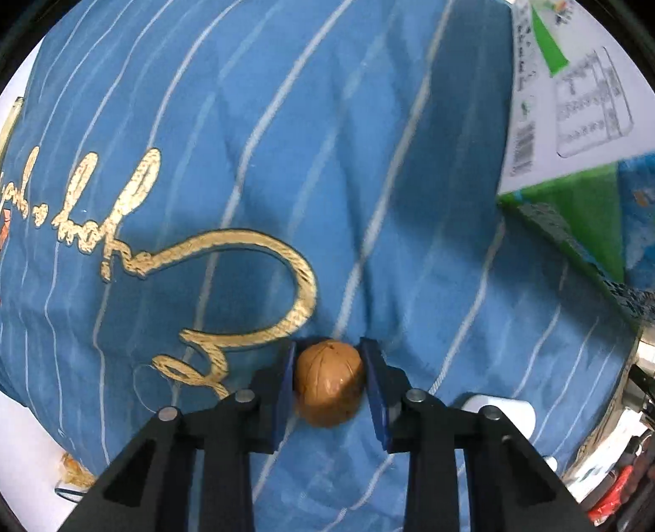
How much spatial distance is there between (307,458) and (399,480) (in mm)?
64

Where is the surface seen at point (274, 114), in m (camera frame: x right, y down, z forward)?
(-0.026, -0.073, 0.109)

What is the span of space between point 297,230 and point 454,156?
8.7 centimetres

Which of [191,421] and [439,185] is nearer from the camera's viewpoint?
[191,421]

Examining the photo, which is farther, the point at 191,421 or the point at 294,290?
the point at 294,290

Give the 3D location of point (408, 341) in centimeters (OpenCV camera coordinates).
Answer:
(3.9, 3.6, 11.6)

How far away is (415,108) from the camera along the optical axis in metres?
0.110

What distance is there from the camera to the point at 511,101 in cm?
10.8

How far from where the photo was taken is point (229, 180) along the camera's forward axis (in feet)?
0.362

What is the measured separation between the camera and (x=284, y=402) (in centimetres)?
8.2

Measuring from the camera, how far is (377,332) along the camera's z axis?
4.55 inches

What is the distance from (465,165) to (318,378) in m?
0.122

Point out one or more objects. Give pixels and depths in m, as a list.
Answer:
- blue striped cloth (284, 140): 0.110 m
- brown walnut (329, 383): 0.097 m

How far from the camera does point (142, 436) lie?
49mm

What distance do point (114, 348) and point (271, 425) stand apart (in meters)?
0.123

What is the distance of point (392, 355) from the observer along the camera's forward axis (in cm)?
11.6

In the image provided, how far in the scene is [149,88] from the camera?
0.102m
